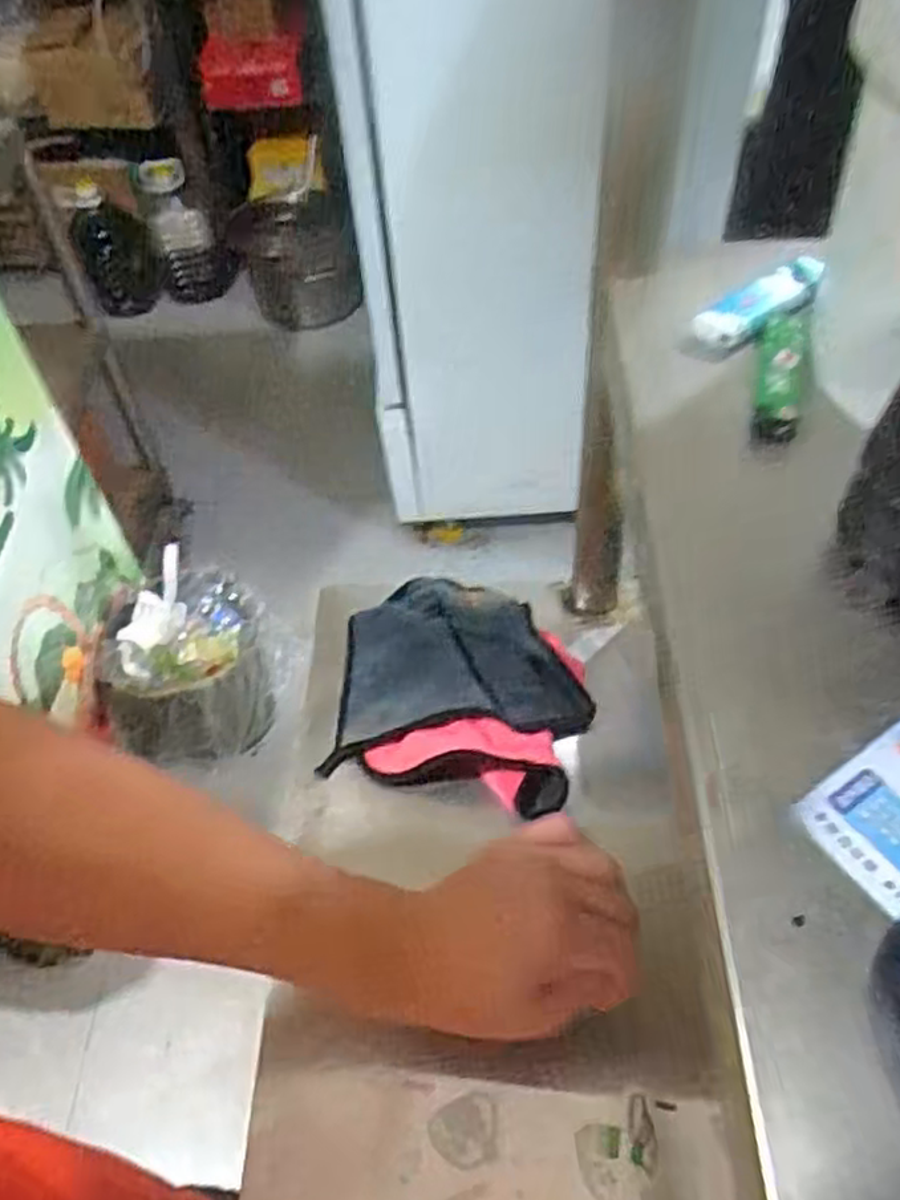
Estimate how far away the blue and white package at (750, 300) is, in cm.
41.8
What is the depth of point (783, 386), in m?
0.381
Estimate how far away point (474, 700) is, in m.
0.610
